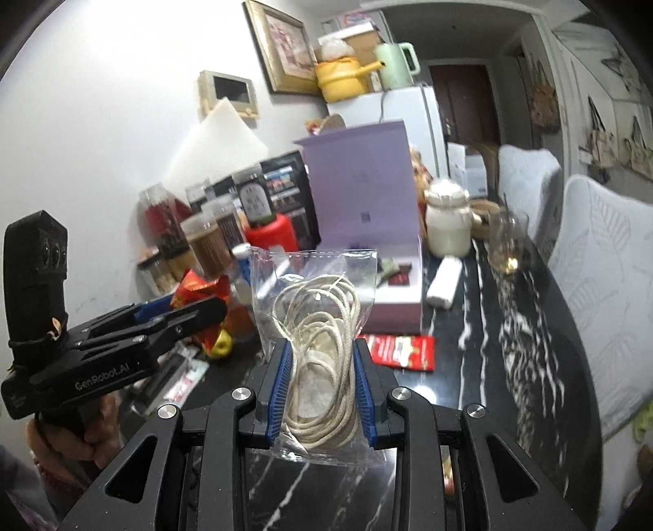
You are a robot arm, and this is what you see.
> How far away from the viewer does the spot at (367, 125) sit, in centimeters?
40.3cm
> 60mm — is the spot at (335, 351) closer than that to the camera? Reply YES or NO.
NO
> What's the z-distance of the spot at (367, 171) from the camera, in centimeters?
46.7cm
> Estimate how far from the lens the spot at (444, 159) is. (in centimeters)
93.4cm
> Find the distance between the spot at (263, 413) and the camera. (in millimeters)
69mm
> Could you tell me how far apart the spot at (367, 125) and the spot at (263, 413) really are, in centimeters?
48.0cm
